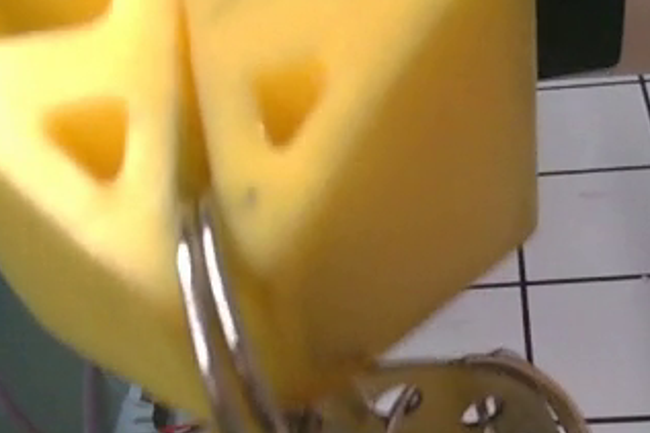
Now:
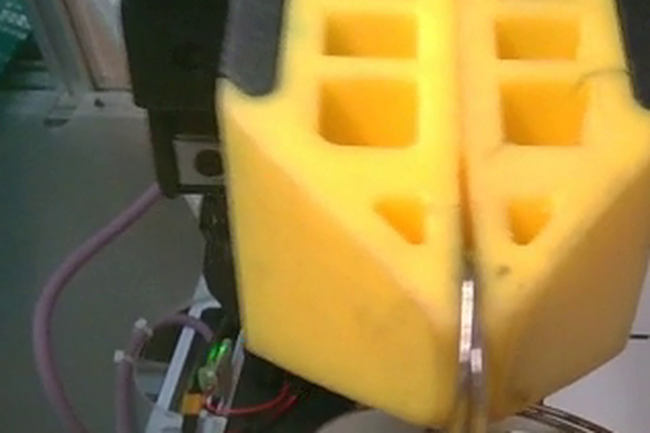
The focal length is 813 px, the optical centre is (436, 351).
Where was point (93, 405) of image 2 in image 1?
[63, 402]
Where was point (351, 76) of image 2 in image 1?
moved
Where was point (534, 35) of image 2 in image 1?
out of view
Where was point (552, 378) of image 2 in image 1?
moved
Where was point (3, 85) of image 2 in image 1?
out of view
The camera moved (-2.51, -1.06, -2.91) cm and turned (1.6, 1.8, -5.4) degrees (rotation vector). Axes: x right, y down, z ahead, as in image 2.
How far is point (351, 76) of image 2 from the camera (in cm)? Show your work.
Same point in image 1: it moved, so can't triangulate
Estimated depth ≈ 8.5 cm
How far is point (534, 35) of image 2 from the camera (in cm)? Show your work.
Same point in image 1: out of view, so can't triangulate
Estimated depth ≈ 9.4 cm
